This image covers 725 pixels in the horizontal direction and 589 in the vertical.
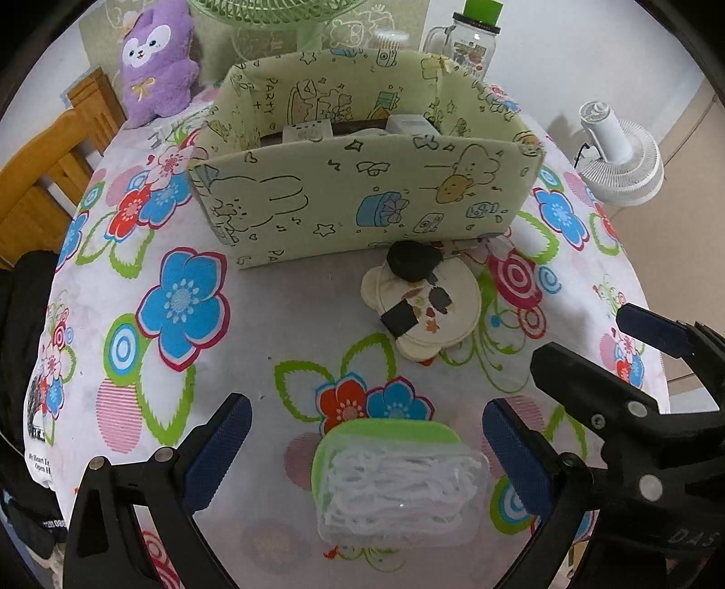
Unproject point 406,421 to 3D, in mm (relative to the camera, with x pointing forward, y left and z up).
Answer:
(154, -24, -62)

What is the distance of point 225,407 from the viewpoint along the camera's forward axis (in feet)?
0.314

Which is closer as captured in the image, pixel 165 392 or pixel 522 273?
pixel 165 392

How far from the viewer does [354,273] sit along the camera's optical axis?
0.188 meters

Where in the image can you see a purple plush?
(155, 64)

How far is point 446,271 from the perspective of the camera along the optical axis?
18.6 centimetres

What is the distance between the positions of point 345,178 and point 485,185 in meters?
0.082

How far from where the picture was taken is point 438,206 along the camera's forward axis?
0.502 feet

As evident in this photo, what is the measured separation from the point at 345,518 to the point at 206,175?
177mm

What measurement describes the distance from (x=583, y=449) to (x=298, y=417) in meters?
0.227

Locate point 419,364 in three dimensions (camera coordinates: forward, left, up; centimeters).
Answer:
(17.2, -3.4, -3.1)

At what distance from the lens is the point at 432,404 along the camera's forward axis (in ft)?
0.538

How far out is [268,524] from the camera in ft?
0.424

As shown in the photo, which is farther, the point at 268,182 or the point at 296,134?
the point at 296,134

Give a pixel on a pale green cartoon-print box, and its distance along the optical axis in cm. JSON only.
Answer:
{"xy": [359, 181], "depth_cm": 12.3}

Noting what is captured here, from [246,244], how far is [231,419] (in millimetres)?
104

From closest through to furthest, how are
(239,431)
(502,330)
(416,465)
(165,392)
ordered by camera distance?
(239,431)
(416,465)
(165,392)
(502,330)

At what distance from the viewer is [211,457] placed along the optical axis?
75 millimetres

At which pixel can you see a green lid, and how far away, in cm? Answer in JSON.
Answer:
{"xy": [398, 429], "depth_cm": 15.0}

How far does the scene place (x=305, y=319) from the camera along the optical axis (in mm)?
175
